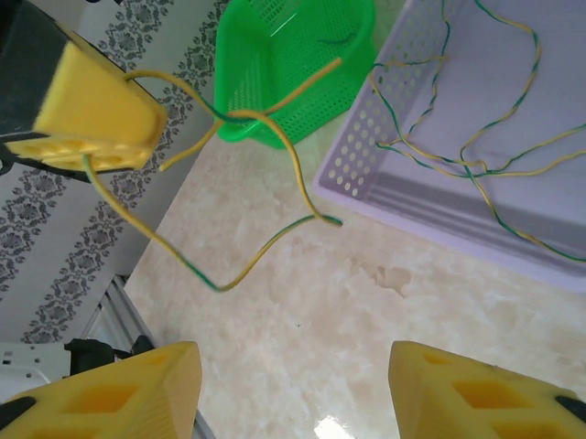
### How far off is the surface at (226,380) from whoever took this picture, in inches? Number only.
18.3

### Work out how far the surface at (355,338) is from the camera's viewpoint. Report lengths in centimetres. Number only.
37.4

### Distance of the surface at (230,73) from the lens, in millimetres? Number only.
612

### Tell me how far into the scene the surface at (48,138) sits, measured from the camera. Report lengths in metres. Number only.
0.131

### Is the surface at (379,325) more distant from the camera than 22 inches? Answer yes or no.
no

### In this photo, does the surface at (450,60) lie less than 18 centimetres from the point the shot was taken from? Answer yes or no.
no

